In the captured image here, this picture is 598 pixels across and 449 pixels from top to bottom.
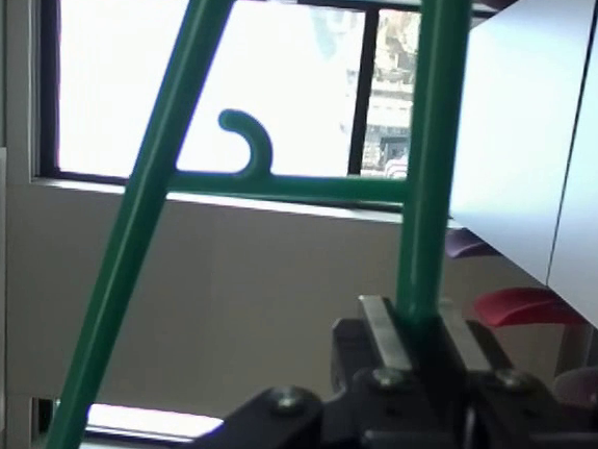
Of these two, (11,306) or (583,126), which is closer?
(583,126)

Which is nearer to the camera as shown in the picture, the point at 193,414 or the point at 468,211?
the point at 468,211

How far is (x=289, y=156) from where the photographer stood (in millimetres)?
3678

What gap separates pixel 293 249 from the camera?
3.56 metres

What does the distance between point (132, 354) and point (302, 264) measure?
101.4 cm

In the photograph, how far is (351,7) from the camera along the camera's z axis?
355.8 centimetres

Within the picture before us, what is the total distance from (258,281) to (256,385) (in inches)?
22.15

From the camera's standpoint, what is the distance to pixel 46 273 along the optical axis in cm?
360.9

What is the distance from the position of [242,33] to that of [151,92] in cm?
54.7

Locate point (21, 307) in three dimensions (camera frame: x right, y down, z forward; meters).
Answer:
(-1.451, 0.435, 3.641)

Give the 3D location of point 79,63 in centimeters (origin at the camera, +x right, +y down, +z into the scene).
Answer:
(-111.5, -81.6, 360.7)

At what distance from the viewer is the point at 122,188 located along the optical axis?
11.778 ft

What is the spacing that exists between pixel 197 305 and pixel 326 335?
67.8 centimetres

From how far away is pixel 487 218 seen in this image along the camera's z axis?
2.33m

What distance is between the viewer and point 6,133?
3.48 meters

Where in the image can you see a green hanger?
(437, 124)

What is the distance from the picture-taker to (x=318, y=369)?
3.66m

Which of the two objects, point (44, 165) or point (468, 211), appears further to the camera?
point (44, 165)
